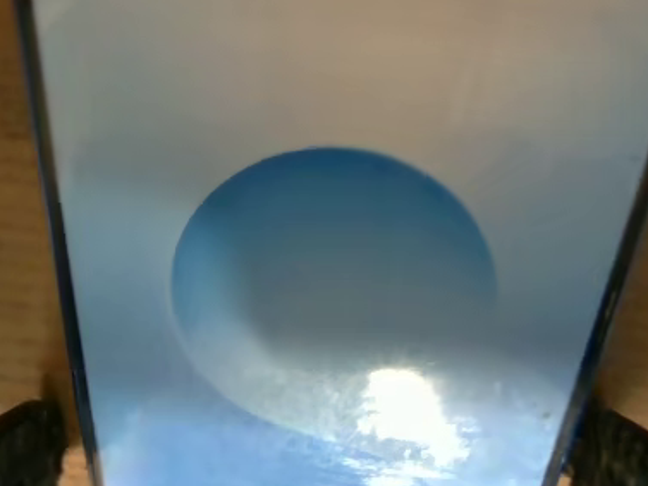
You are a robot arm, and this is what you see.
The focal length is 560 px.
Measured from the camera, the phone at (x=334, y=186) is 2.8 in away.
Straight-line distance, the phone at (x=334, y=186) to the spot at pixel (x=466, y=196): 0.7 in.
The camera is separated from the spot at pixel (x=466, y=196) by 2.8 in.
